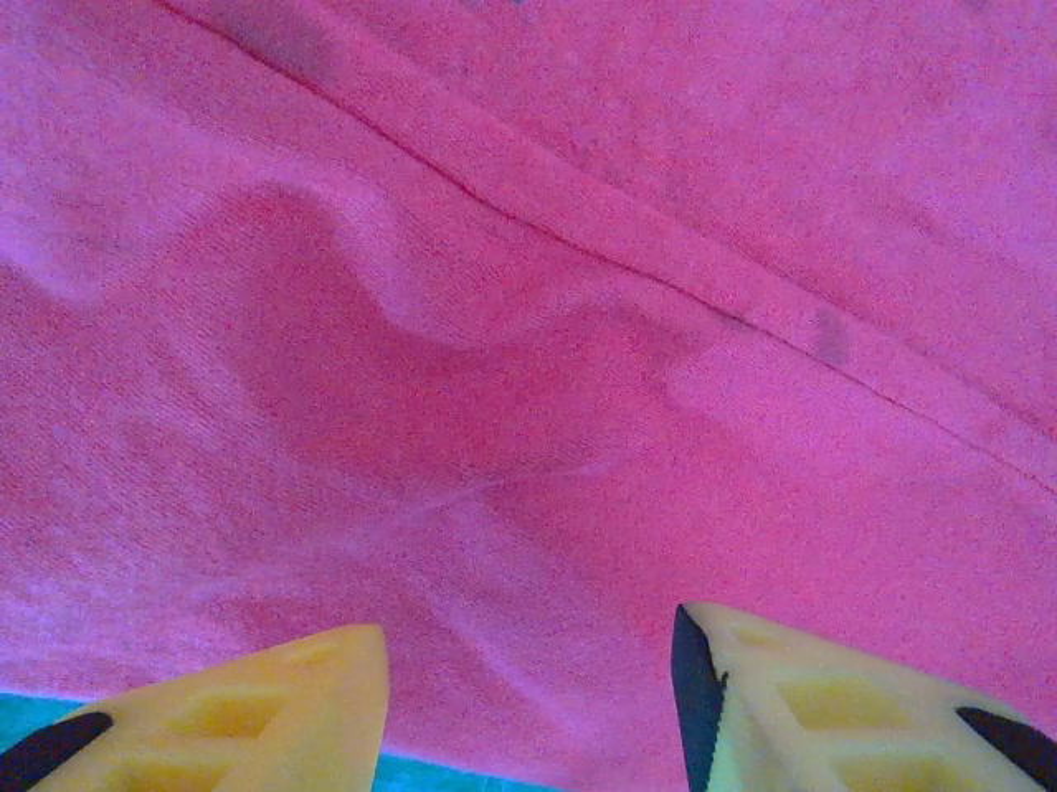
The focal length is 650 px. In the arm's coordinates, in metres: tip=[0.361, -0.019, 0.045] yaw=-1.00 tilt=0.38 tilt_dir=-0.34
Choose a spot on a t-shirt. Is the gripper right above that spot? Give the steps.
T-shirt: pixel (545, 329)
Going straight down, the gripper lands at: (478, 542)
Offset right in the image ≈ 0.014 m
Offset up in the image ≈ 0.040 m
Image right, in the arm's axes = (cos(yaw), sin(yaw)) = (cos(-1.00), sin(-1.00)) = (0.540, -0.841)
Image up, in the arm's axes = (-sin(yaw), cos(yaw)) = (0.841, 0.540)
Move = offset right × image right + offset up × image up = 0.014 × (0.540, -0.841) + 0.040 × (0.841, 0.540) = (0.041, 0.010) m
New position = tip + move = (0.361, -0.019) + (0.041, 0.010) = (0.402, -0.009) m
Distance to move = √(0.041² + 0.010²) = 0.042 m
Lined up (within 0.02 m)? 0.042 ≥ 0.02, so no
